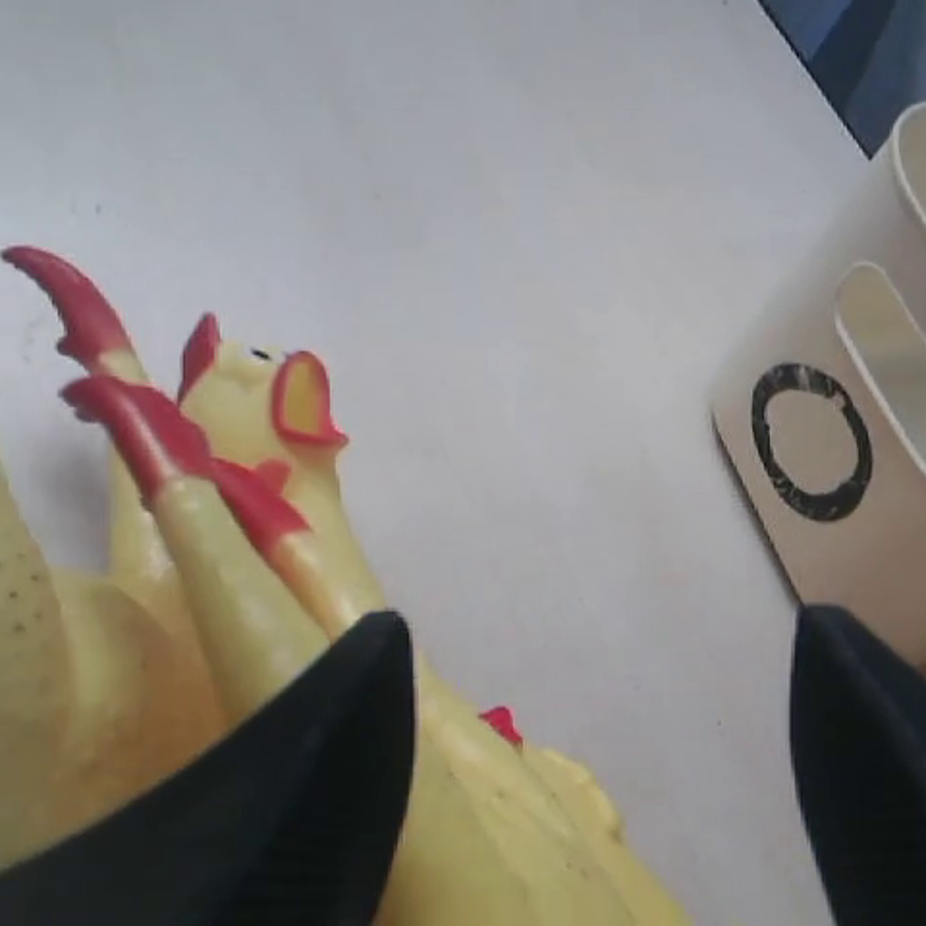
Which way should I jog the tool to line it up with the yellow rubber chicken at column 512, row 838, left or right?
left
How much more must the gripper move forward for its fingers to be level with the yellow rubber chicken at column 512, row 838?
2.9 centimeters
